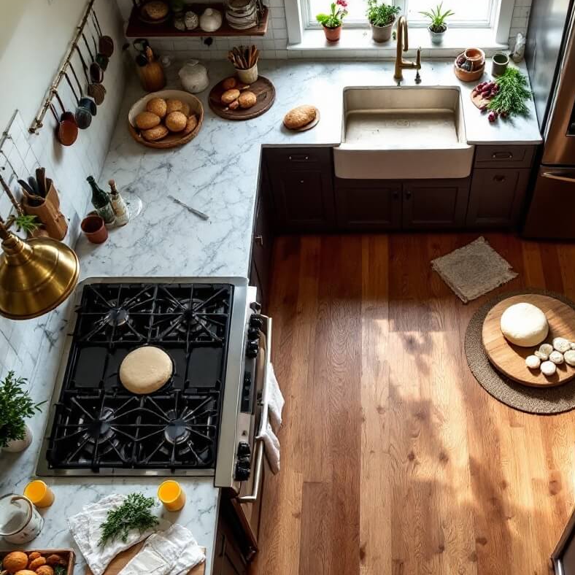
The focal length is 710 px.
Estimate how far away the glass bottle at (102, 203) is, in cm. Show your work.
Edge pixels: (93, 177), (106, 224)
Physical span: about 23.5 cm
Span in pixels = sqrt((106 - 93)^2 + (224 - 177)^2) = 49 px
Distance = focal length * physical span / span in pixels = 710 * 23.5 / 49 = 340.5 cm
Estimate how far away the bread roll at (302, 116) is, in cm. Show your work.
Edge pixels: (283, 124), (317, 110)
Physical span: about 20.4 cm
Span in pixels = sqrt((317 - 283)^2 + (124 - 110)^2) = 37 px
Distance = focal length * physical span / span in pixels = 710 * 20.4 / 37 = 391.5 cm
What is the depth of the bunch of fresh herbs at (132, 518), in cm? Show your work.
Edge pixels: (102, 523), (158, 523)
Physical span: about 20.4 cm
Span in pixels = 158 - 102 = 56 px
Distance = focal length * physical span / span in pixels = 710 * 20.4 / 56 = 258.6 cm
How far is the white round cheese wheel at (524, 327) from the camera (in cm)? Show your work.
Edge pixels: (499, 324), (548, 324)
Physical span: about 26.5 cm
Span in pixels = 548 - 499 = 49 px
Distance = focal length * physical span / span in pixels = 710 * 26.5 / 49 = 384.0 cm
